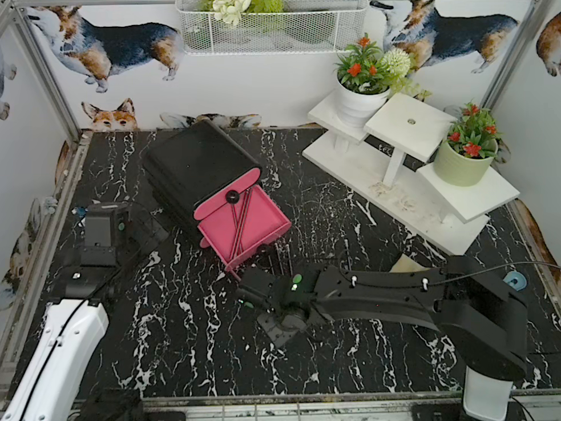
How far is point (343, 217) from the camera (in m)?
1.052
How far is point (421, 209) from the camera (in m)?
1.043
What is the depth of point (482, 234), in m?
1.018
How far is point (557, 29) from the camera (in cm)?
96.2
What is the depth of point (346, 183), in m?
1.116
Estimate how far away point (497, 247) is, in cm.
100.0
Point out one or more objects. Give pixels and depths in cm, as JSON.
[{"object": "green pot red flowers", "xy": [465, 156], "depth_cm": 83.5}, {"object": "white pot red flowers", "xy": [366, 76], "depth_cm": 92.1}]
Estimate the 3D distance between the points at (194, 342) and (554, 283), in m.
0.824
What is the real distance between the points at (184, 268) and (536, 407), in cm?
73.9
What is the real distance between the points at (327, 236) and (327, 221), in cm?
4.0
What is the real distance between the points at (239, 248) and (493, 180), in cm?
56.6
